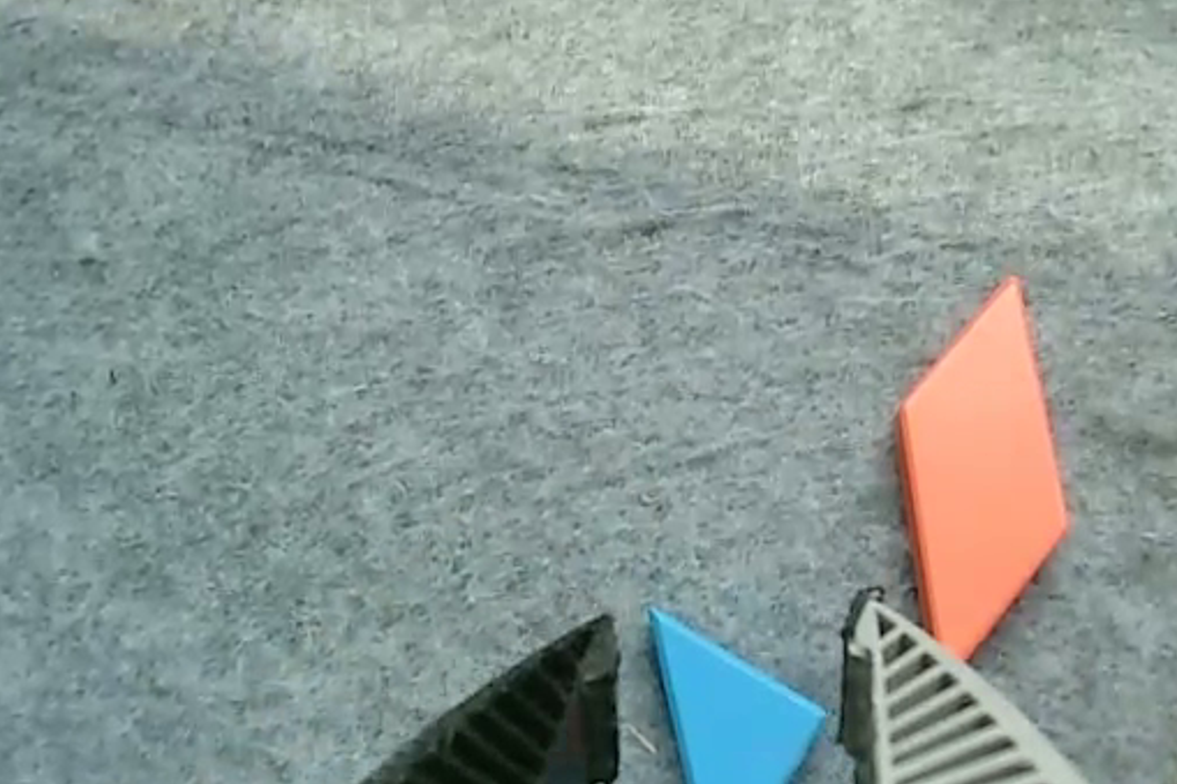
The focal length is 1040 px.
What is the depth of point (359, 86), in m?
0.217
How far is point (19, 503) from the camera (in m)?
0.192
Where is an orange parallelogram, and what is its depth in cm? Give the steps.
Pixel: (986, 475)
Opposite edges: (901, 484), (1057, 455)
Apparent size = √((1057 − 901)² + (484 − 455)²) = 159 px
Physical size ≈ 2.7 cm
Distance from the camera = focal length × physical size ÷ apparent size = 1040 × 2.7 ÷ 159 = 17.7 cm
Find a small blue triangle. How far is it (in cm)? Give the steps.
Pixel: (734, 736)
Opposite edges: (677, 757), (824, 723)
Apparent size = √((824 − 677)² + (757 − 723)²) = 151 px
Physical size ≈ 2.4 cm
Distance from the camera = focal length × physical size ÷ apparent size = 1040 × 2.4 ÷ 151 = 16.5 cm
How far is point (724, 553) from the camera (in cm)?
18.5
